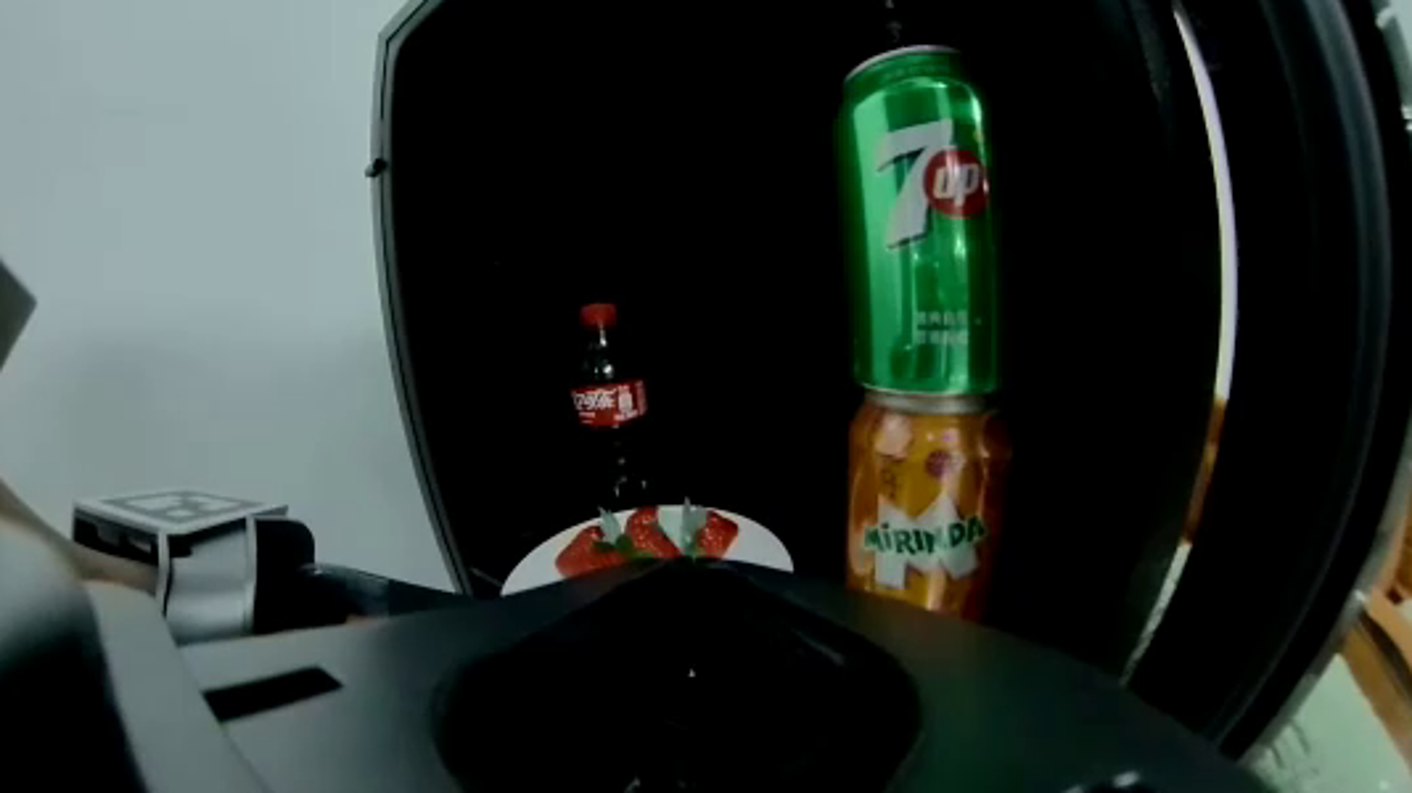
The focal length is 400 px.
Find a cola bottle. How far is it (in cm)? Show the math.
Pixel: (609, 400)
Edge pixels: (573, 410), (644, 402)
Apparent size = √((644 − 573)² + (410 − 402)²) = 71 px
Physical size ≈ 5.4 cm
Distance = focal length × physical size ÷ apparent size = 400 × 5.4 ÷ 71 = 30.4 cm
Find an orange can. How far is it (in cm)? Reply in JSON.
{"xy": [926, 461], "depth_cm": 10.6}
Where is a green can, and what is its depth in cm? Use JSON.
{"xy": [910, 130], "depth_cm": 8.5}
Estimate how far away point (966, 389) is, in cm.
9.6
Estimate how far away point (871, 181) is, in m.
0.10
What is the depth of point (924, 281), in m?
0.09
